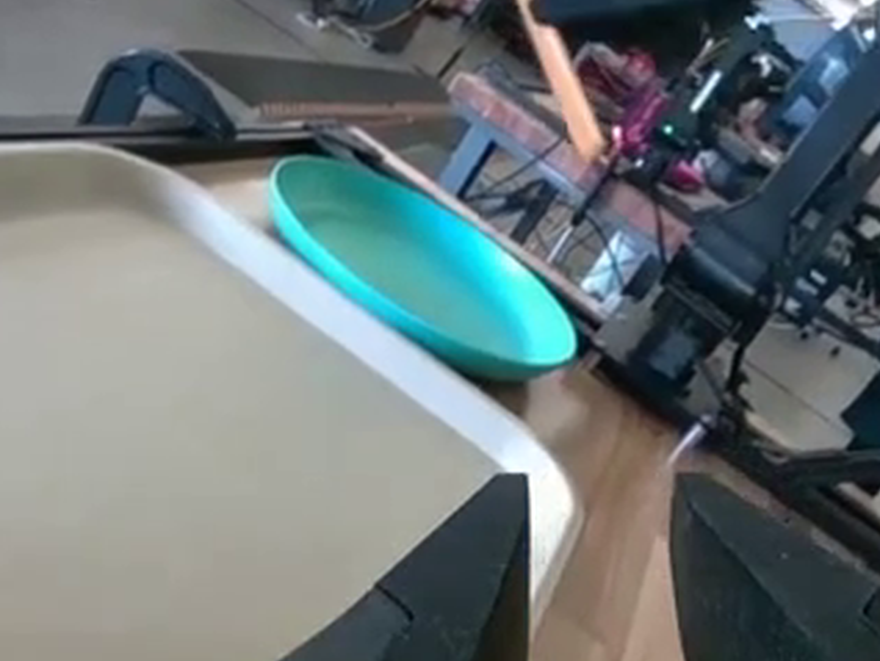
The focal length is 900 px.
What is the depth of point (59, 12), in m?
3.362
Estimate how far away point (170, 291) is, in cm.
47.1
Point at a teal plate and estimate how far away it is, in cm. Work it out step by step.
Position in the image: (402, 255)
Edge pixels: (274, 170), (564, 363)
Apparent size = sqrt((564 - 274)**2 + (363 - 170)**2) = 348 px
True size ~ 24.5 cm
Distance from the camera = focal length * true size / apparent size = 900 * 24.5 / 348 = 63.4 cm
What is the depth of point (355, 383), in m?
0.505
